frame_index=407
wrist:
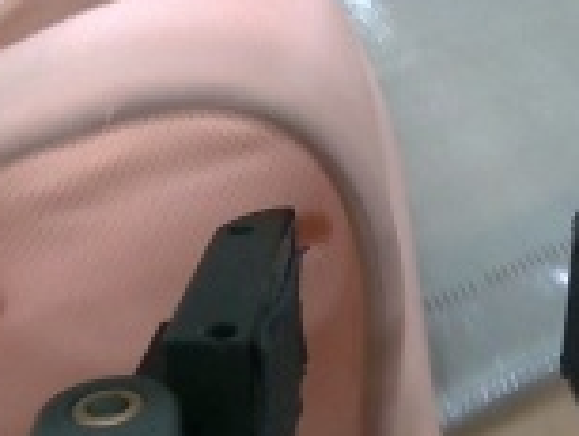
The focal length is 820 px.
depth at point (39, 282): 0.179 metres
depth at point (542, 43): 0.229 metres
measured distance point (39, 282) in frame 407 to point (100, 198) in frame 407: 0.023 metres
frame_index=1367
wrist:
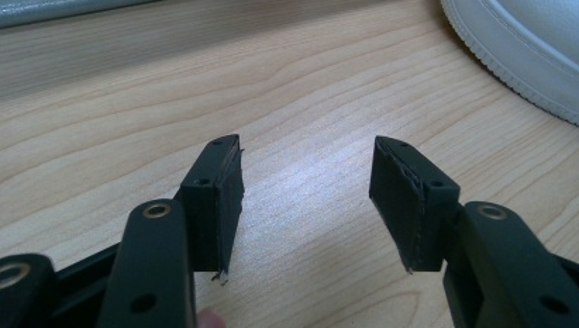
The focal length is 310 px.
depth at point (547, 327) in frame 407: 0.176 metres
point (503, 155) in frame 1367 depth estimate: 0.168 metres
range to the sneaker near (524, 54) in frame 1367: 0.184 metres
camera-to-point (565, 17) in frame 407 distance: 0.235 metres
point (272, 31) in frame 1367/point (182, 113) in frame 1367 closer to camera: point (182, 113) in frame 1367
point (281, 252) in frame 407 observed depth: 0.103 metres
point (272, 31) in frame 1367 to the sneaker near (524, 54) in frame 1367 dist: 0.152 metres
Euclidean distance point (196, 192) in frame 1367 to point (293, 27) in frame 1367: 0.145 metres
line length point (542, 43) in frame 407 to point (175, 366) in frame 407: 0.181 metres
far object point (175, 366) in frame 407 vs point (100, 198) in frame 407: point (100, 198) in frame 407
